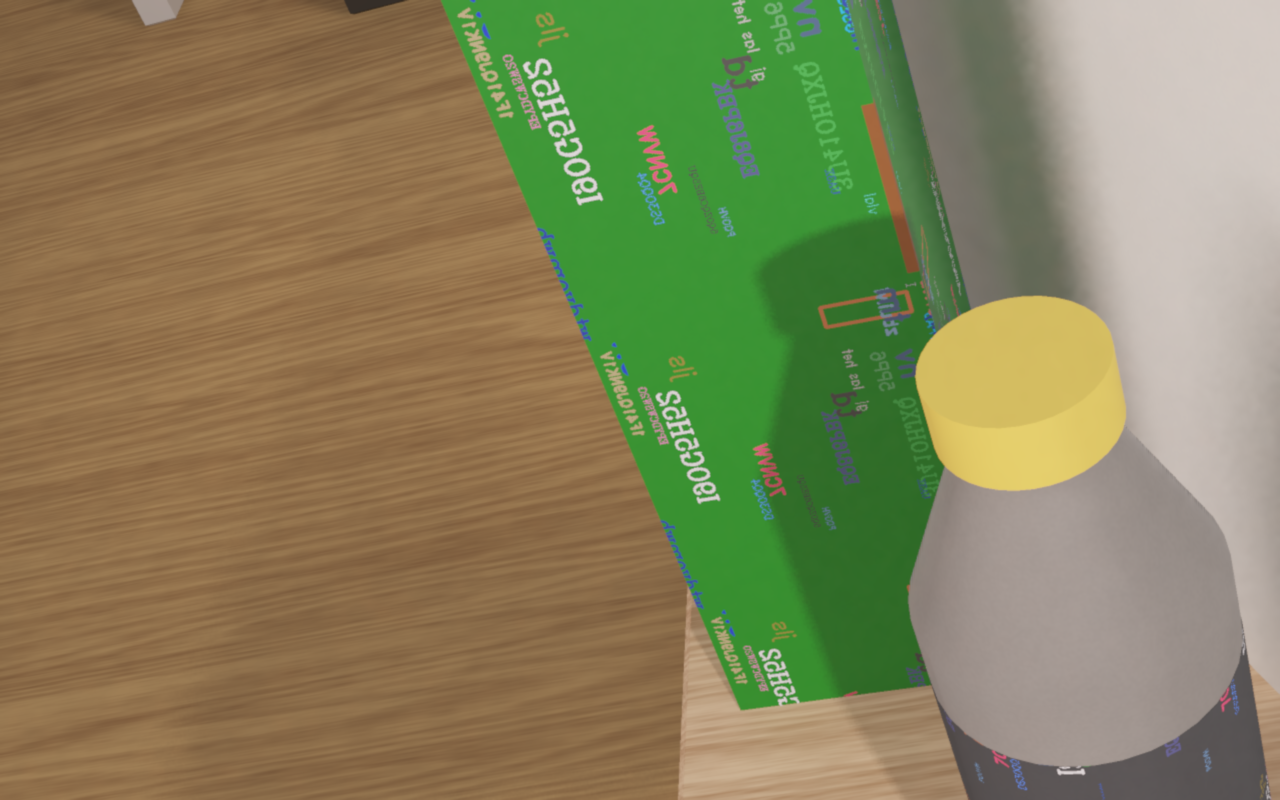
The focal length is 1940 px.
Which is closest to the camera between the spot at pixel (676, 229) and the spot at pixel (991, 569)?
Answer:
The spot at pixel (991, 569).
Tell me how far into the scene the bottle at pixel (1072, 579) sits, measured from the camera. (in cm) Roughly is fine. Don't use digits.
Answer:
Thirty centimetres.
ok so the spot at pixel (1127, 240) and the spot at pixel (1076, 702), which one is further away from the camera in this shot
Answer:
The spot at pixel (1127, 240).
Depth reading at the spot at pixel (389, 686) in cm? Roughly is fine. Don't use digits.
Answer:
One hundred fifty-four centimetres.
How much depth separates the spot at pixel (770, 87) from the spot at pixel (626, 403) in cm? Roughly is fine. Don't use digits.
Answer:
Five centimetres.
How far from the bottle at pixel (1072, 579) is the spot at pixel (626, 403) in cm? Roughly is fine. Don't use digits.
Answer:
Thirteen centimetres.
